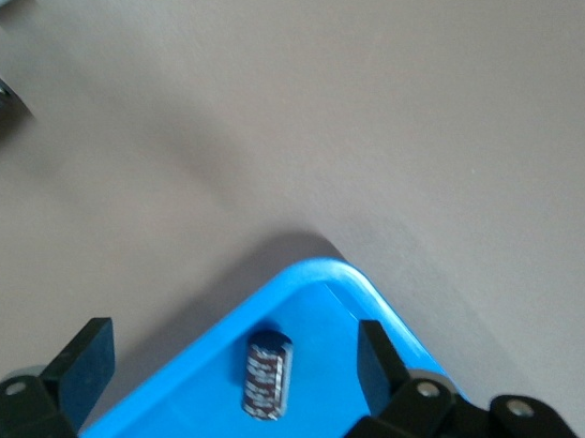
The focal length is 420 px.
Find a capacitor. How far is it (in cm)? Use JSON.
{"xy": [267, 373], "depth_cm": 25.0}
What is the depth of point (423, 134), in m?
0.265
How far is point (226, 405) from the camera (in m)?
0.283
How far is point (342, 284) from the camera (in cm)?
24.4
